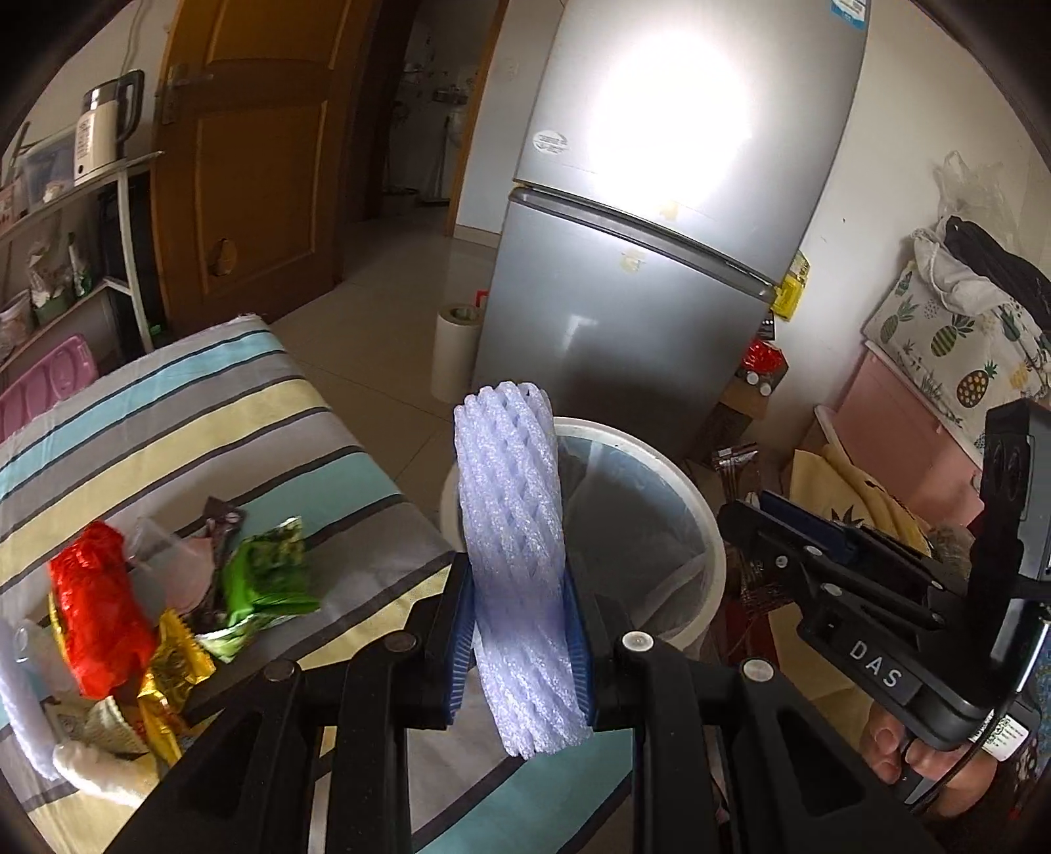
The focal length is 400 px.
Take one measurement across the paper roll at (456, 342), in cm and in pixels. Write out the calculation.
True span ≈ 27.0 cm
Edge pixels: (451, 403), (460, 305)
Span in pixels = √((460 − 451)² + (403 − 305)²) = 98 px
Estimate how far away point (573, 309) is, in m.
0.674
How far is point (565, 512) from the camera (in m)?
0.442
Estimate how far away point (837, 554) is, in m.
0.136
